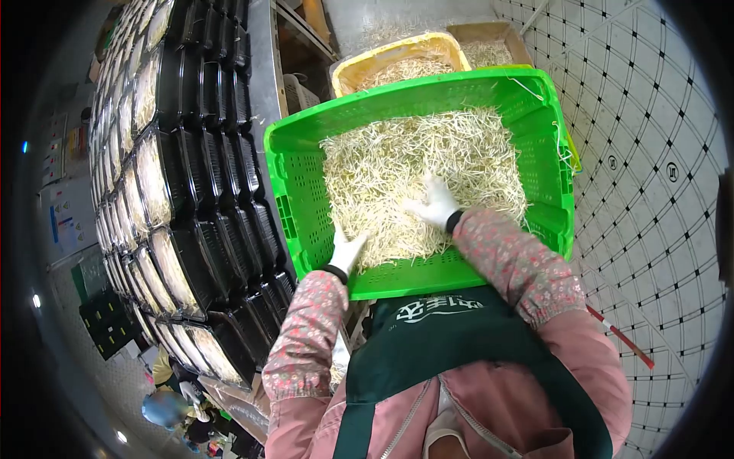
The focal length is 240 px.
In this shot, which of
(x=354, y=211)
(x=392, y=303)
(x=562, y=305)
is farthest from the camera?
(x=354, y=211)

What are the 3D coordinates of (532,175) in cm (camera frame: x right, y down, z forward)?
(35.6, -11.7, 43.9)

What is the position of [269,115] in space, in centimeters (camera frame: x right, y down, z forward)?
(-26.9, -28.0, 50.0)

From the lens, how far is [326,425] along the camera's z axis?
0.587ft

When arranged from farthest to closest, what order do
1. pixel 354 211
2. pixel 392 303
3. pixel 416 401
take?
pixel 354 211, pixel 392 303, pixel 416 401

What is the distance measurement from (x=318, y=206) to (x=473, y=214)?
36.0 centimetres

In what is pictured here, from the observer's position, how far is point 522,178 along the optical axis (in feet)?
1.677

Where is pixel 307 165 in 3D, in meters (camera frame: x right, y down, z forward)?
(-0.166, -0.150, 0.542)

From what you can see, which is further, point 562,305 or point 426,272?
point 426,272

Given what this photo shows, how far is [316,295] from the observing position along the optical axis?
1.364 feet

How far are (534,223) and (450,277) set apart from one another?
10.41 inches

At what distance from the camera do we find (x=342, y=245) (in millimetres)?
524

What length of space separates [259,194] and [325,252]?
0.230 meters

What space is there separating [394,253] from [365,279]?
111 mm

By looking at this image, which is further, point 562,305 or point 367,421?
point 562,305

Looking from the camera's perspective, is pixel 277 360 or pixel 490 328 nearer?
pixel 490 328

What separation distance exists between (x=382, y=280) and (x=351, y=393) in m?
0.305

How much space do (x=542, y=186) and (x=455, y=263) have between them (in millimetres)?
265

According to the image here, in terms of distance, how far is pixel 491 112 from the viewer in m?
0.535

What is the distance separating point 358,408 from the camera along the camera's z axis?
19.3 centimetres

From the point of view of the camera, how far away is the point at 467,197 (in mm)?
593

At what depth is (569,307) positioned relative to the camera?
203 mm

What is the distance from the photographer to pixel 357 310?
900mm
